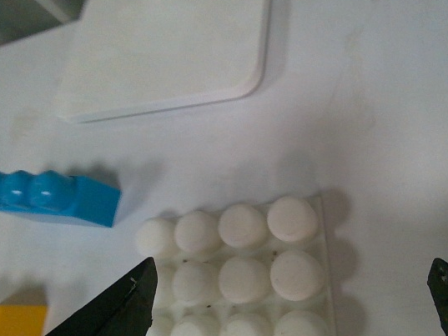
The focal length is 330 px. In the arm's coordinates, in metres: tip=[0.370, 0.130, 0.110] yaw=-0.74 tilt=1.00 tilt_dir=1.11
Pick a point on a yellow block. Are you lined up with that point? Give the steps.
Yellow block: at (16, 324)
Going straight down, the gripper lands at: (340, 299)
Gap right in the picture: about -0.225 m
Gap up in the picture: about -0.015 m
Picture right, in the arm's axes = (cos(yaw), sin(yaw)) = (cos(-0.74), sin(-0.74)) = (0.738, -0.674)
Picture up, in the arm's axes = (-sin(yaw), cos(yaw)) = (0.674, 0.738)
Move = gap right * picture right + gap up * picture up = -0.225 * (0.738, -0.674) + (-0.015) * (0.674, 0.738) = (-0.176, 0.141) m
New position = tip + move = (0.370, 0.130) + (-0.176, 0.141) = (0.194, 0.271) m
Length of the move = sqrt((-0.176)^2 + 0.141^2) = 0.226 m
Lined up (within 0.02 m)? 0.226 >= 0.02, so no
